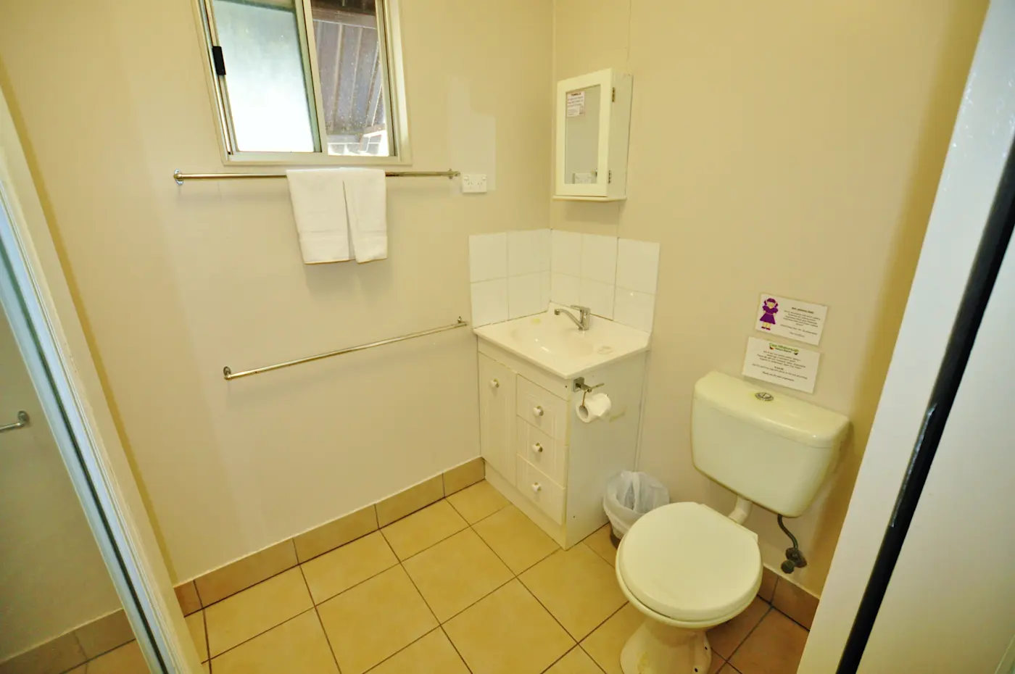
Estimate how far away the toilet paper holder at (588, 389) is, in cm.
157.3
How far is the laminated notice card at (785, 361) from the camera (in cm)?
139.6
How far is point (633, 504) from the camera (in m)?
1.88
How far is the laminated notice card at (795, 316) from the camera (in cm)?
135.4
